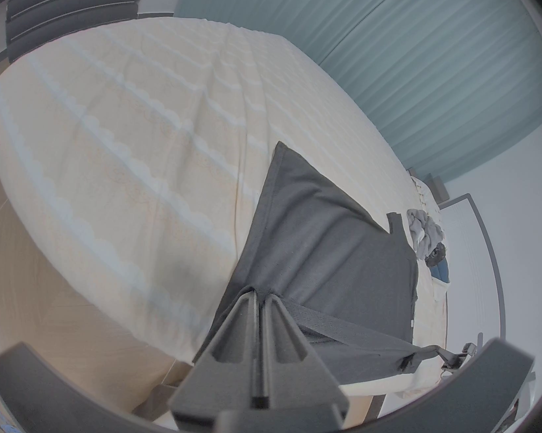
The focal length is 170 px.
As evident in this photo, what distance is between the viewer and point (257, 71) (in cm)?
32.3

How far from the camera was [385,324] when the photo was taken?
0.864 ft

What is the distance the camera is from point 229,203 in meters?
0.184

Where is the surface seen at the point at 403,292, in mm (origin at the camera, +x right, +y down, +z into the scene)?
(349, 201, 363)

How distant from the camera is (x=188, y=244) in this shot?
14.5cm

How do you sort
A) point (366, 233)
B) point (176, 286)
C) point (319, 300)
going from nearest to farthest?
point (176, 286)
point (319, 300)
point (366, 233)

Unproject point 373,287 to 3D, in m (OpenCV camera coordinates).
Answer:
(0.192, 0.134, 0.282)

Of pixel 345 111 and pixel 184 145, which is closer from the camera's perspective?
pixel 184 145

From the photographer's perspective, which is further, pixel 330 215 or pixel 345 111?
pixel 345 111

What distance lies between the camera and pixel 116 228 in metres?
0.111

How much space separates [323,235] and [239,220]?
124 mm

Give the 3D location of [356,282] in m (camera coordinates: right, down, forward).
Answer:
(0.142, 0.109, 0.258)

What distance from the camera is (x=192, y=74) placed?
0.211 metres

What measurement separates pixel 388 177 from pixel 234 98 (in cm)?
70.2

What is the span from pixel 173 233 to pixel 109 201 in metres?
0.066

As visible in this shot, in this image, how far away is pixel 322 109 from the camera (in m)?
0.474

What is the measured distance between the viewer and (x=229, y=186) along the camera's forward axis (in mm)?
189

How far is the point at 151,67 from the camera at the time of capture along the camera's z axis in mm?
170

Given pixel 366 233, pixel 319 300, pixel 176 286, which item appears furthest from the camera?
pixel 366 233

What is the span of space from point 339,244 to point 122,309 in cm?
27.6

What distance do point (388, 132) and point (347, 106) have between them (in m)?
0.927

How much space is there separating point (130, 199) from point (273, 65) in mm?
563

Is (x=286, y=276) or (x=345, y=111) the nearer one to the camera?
(x=286, y=276)
